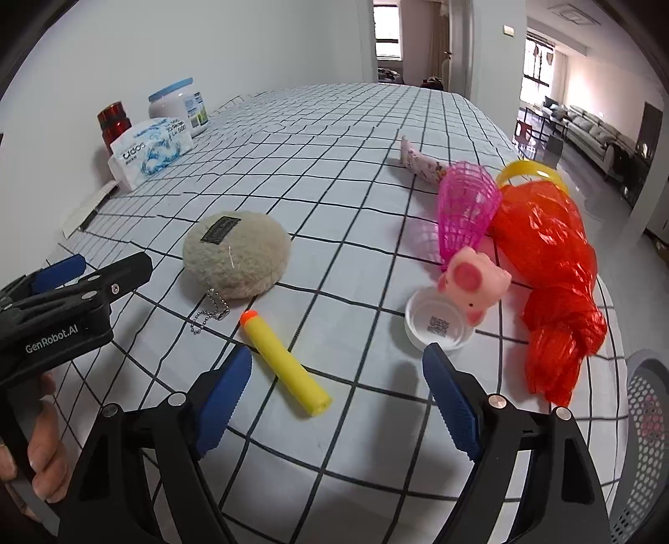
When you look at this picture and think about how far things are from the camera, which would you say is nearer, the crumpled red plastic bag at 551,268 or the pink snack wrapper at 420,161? The crumpled red plastic bag
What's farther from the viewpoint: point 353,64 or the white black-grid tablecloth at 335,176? Point 353,64
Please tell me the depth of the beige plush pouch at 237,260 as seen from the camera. Around 0.134 m
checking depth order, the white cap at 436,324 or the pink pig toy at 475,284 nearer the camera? The pink pig toy
